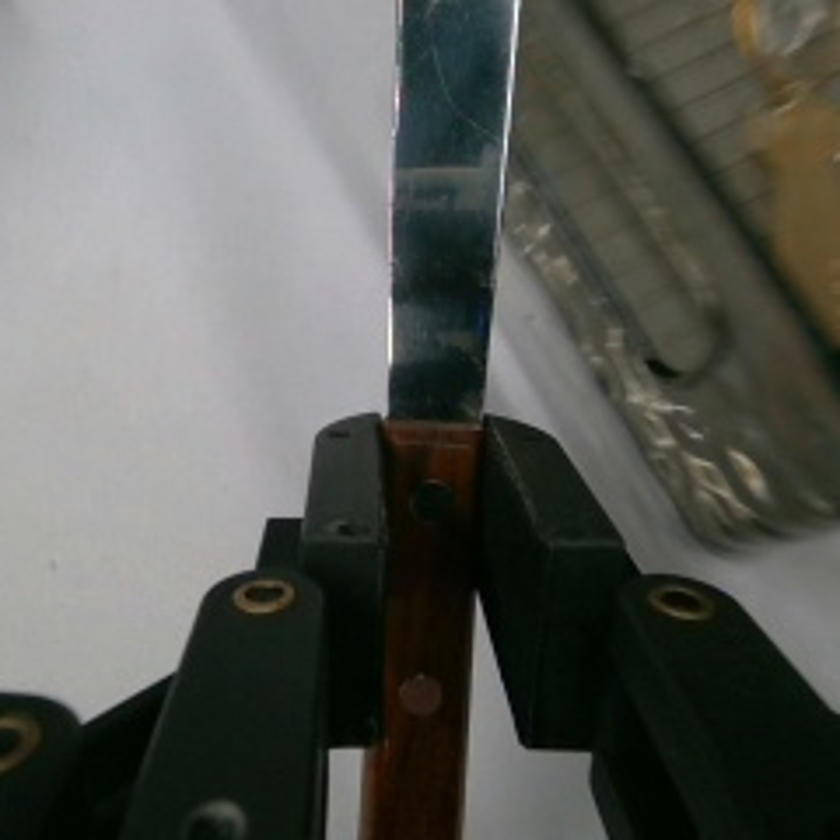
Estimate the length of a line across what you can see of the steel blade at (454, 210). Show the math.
Actual span ≈ 1.1 cm
Opposite edges: (392, 208), (497, 212)
Apparent span = √((497 - 392)² + (212 - 208)²) = 105 px
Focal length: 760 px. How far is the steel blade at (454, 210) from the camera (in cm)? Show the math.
Distance from the camera = focal length · actual span / apparent span = 760 · 1.1 / 105 = 8.0 cm
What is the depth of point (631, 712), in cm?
6.4
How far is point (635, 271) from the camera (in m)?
0.134
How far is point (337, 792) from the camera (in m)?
0.155
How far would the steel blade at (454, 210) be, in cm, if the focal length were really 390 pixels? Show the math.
Distance from the camera = focal length · actual span / apparent span = 390 · 1.1 / 105 = 4.1 cm
